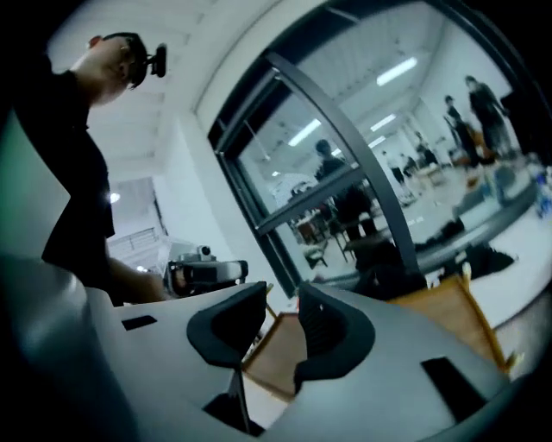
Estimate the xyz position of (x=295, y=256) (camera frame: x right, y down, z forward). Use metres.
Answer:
(0.137, 0.349, 1.161)

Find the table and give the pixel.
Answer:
[266, 410]

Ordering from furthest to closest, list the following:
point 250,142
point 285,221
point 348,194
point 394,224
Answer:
point 250,142 > point 285,221 > point 348,194 > point 394,224

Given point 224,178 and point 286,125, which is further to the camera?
point 224,178

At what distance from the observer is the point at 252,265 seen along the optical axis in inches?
35.84

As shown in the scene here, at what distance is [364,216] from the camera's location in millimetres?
725

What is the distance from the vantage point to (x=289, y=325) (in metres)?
0.385

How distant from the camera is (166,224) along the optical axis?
222.6cm

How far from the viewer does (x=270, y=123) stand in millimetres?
845

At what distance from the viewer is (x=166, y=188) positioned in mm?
1555

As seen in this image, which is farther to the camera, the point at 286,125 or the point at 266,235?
the point at 266,235

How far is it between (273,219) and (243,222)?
264 mm

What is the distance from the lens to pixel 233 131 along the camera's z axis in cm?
88.2

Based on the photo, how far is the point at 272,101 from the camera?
72.0cm

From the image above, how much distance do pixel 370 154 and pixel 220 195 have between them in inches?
39.12

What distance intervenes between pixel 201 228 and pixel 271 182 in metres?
0.730

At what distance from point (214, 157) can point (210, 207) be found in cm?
51.4

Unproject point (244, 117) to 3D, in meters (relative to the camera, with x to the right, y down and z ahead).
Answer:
(-0.263, -0.739, 0.792)
